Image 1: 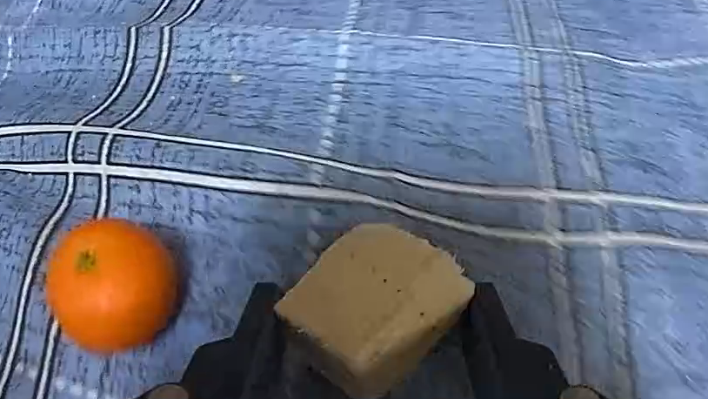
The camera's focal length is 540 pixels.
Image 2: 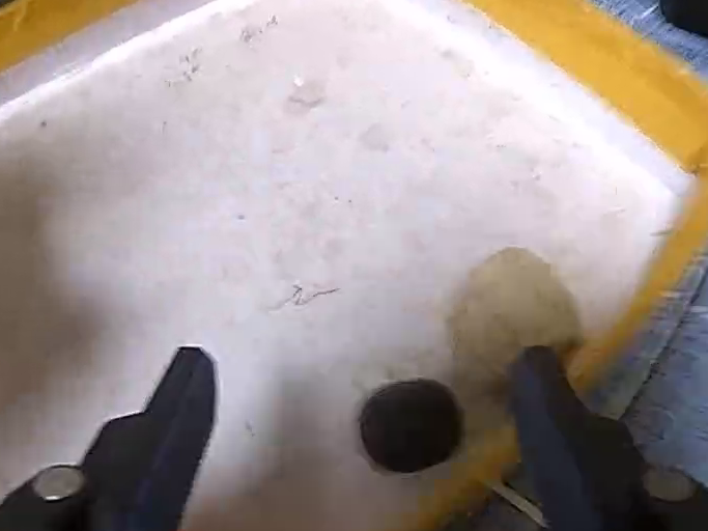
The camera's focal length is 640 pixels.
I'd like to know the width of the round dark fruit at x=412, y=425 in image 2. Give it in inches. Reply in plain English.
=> A gripper closing on the round dark fruit at x=412, y=425 in image 2 needs an opening of about 1.0 inches.
